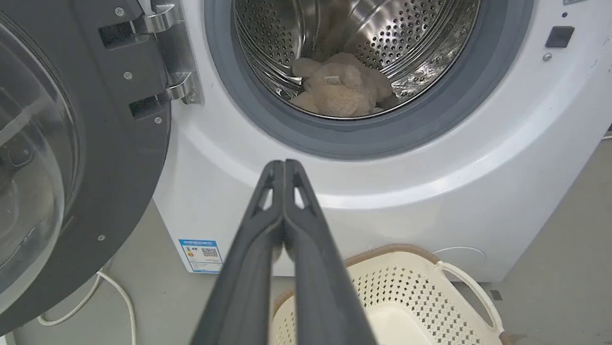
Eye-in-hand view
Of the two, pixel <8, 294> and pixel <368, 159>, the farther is pixel <368, 159>.
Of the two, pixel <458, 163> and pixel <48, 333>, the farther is pixel <48, 333>.
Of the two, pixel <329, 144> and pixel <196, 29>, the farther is pixel <329, 144>.
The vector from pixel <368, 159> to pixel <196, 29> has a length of 27.4 cm.
